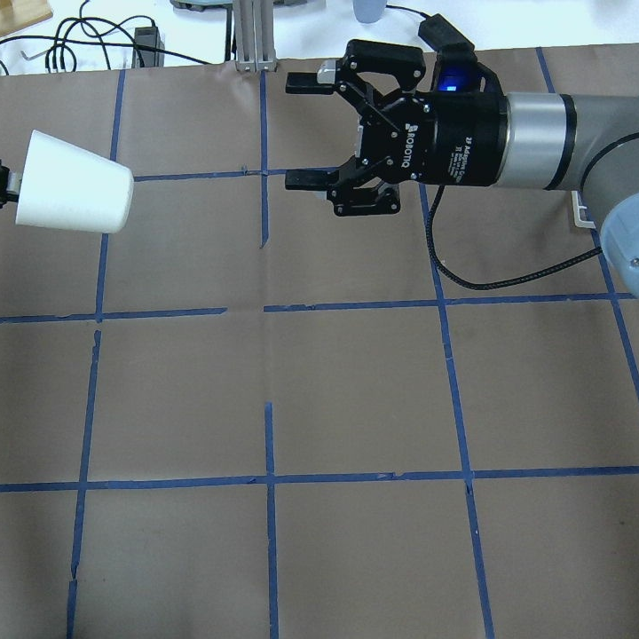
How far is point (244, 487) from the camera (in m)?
0.782
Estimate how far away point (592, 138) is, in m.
0.464
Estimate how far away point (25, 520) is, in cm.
77.8
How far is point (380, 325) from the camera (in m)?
0.865
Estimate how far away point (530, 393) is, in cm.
81.3
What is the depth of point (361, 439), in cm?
80.1
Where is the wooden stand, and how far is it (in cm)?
(3, 17), 125.8 cm
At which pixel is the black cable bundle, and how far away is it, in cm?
(83, 19), 124.7 cm
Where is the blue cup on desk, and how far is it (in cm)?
(367, 11), 118.7 cm
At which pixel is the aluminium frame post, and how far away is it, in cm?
(254, 19), 97.0 cm
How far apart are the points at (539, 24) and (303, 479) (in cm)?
99.0
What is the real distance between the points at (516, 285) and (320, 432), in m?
0.344
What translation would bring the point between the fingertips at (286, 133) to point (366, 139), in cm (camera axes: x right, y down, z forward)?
6.5, 1.0, -1.6
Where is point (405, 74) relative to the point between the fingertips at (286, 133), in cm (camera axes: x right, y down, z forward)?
8.5, -2.6, -6.2
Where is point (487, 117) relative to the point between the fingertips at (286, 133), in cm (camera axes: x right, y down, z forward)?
15.0, 0.4, -5.3
